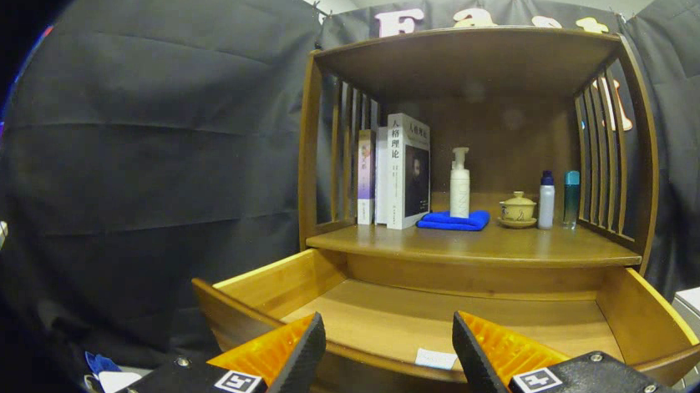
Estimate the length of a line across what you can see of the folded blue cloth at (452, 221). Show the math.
Physical size ≈ 14.4 cm
Edges: (419, 221), (488, 221)
Apparent size = 488 − 419 = 69 px
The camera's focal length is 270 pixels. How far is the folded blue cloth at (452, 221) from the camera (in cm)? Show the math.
Depth = focal length × physical size ÷ apparent size = 270 × 14.4 ÷ 69 = 56.3 cm
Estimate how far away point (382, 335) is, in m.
0.321
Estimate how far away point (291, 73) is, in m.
1.134
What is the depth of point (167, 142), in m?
0.656
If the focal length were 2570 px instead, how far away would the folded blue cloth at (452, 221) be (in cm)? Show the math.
Depth = focal length × physical size ÷ apparent size = 2570 × 14.4 ÷ 69 = 536.3 cm
